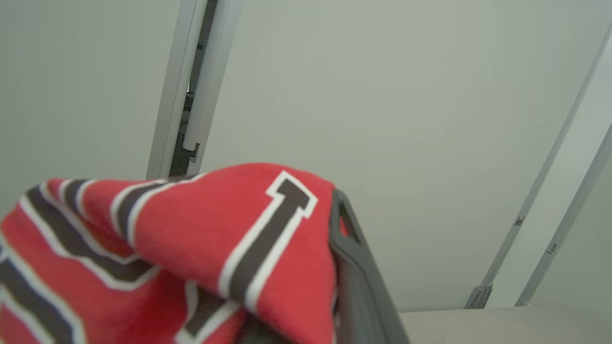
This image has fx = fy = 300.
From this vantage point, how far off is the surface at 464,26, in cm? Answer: roughly 60.6 cm
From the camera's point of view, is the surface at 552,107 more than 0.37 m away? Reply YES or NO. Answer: YES
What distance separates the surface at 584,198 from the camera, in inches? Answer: roughly 30.4 in
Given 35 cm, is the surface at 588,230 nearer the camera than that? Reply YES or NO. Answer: NO
